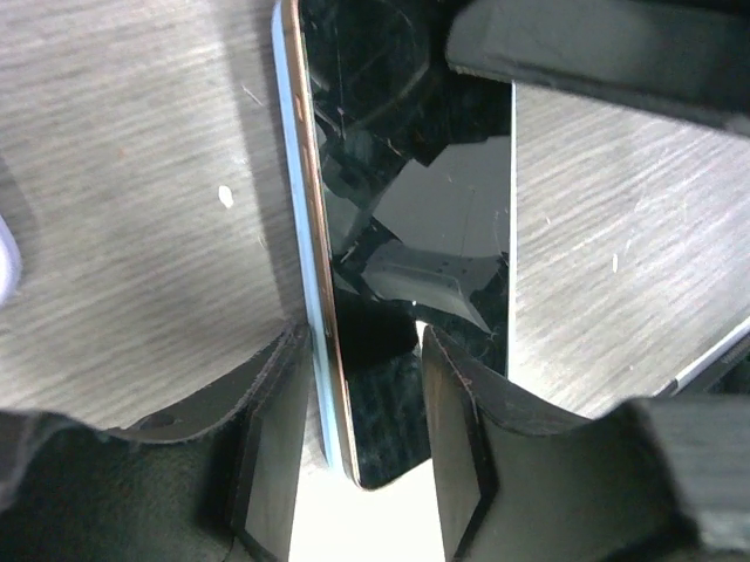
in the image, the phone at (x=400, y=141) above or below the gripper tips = above
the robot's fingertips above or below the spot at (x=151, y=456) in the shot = above
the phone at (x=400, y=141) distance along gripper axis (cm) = 3.6
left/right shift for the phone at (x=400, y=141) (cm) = 1.1 to the right
